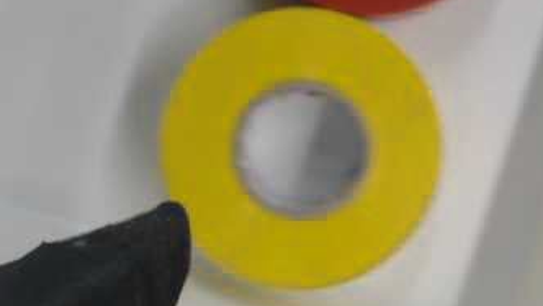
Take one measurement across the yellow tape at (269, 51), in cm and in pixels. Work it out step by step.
True span ≈ 7.2 cm
Opposite edges: (240, 24), (364, 271)
Span in pixels = sqrt((364 - 240)^2 + (271 - 24)^2) = 276 px
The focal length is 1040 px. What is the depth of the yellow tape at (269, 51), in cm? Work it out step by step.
Depth = focal length * true span / span in pixels = 1040 * 7.2 / 276 = 27.1 cm
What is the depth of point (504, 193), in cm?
29.4
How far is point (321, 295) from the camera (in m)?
0.292
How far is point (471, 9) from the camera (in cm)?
29.0
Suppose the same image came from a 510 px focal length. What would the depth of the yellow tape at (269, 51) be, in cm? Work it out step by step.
Depth = focal length * true span / span in pixels = 510 * 7.2 / 276 = 13.3 cm
